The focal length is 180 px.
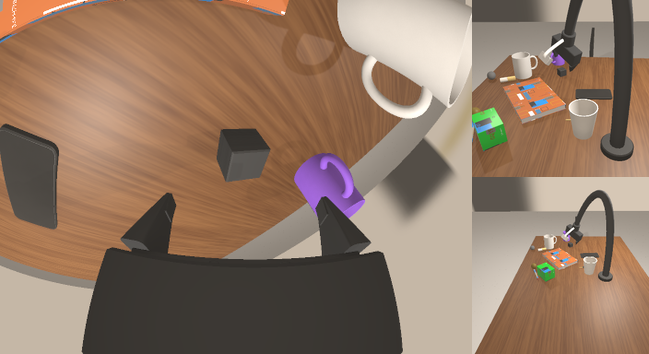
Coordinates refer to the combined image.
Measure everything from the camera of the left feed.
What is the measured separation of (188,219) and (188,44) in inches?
8.10

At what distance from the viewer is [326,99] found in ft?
0.537

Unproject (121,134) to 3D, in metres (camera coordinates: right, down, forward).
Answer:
(-0.089, -0.033, 0.121)

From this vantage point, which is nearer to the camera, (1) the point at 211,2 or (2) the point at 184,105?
(1) the point at 211,2

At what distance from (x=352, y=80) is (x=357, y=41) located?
2.27 inches

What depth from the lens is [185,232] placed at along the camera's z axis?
0.870 feet

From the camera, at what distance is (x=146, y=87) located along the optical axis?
104mm

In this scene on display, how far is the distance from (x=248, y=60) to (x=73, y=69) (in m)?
0.122

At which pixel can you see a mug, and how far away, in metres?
(328, 182), 0.203 metres

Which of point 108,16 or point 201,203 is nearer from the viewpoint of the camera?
point 108,16

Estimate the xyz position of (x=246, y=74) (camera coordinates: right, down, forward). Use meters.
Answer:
(0.008, -0.076, 0.122)

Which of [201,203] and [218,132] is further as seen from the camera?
[201,203]

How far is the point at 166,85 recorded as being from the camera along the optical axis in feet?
0.356

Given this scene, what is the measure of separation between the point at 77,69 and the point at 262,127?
0.523 ft

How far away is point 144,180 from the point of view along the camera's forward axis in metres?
0.163

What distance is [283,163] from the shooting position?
0.717 feet

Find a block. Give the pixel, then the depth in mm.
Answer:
[241,154], 136 mm

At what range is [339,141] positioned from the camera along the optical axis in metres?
0.226

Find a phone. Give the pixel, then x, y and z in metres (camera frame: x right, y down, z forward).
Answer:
[36, 175], at (-0.180, -0.001, 0.095)

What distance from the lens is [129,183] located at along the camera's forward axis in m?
0.159
